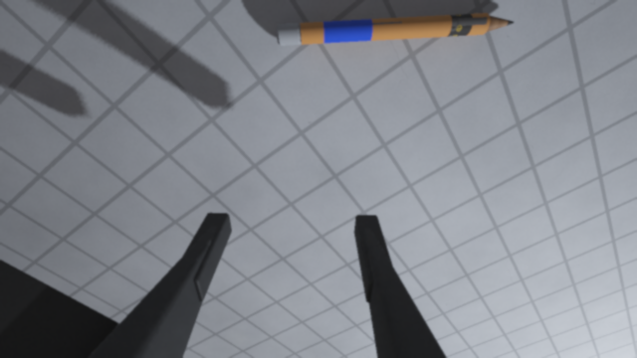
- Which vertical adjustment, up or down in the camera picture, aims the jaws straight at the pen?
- up
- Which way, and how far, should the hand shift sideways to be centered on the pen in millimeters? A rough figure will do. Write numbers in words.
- right by forty-one millimetres
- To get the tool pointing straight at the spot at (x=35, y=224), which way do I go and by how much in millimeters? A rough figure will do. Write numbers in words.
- left by one hundred fifty-seven millimetres, down by twenty-three millimetres
